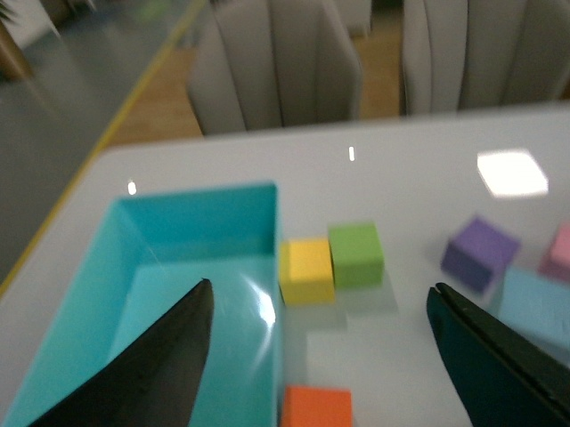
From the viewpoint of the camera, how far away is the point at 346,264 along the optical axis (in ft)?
1.436

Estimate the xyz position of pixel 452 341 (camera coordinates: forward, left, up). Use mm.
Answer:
(88, -42, -31)

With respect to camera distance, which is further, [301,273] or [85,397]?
[301,273]

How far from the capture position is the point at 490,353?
0.244 feet

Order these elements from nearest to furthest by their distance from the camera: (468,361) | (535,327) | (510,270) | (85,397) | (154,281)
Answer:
(85,397)
(468,361)
(535,327)
(510,270)
(154,281)

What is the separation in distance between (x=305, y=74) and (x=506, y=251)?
0.682 metres

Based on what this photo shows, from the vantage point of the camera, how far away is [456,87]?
92.3cm

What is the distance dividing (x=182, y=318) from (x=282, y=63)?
3.112ft

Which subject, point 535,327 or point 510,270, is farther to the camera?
point 510,270

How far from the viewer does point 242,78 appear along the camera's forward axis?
36.79 inches

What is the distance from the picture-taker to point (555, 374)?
0.217 ft

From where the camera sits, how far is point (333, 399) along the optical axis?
1.105 ft

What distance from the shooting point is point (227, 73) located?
92.9 cm

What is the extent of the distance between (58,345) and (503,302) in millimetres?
473

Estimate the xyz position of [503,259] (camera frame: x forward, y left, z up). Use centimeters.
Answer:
(42.3, -26.3, -4.9)

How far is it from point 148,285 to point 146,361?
504 mm

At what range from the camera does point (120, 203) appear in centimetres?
50.9

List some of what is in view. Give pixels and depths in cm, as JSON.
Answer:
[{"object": "blue block", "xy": [540, 307], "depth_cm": 36.4}]
